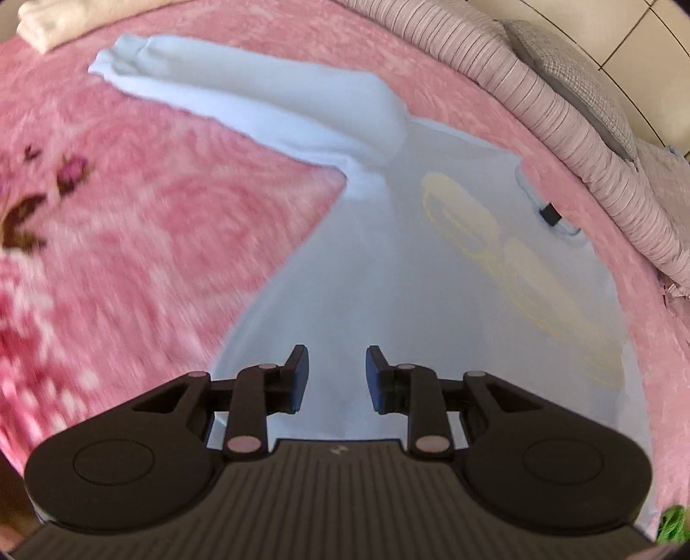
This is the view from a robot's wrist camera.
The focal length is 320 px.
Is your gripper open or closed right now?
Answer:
My gripper is open, with a gap between its two fingers.
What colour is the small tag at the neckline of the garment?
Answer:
The small tag at the neckline is black.
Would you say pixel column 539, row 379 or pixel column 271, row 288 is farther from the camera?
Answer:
pixel column 539, row 379
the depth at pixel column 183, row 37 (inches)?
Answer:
10.9
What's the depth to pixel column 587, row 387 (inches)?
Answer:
10.8
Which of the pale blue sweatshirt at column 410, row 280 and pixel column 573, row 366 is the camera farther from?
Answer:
pixel column 573, row 366
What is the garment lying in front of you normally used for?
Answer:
It is normally worn on the upper body as clothing.
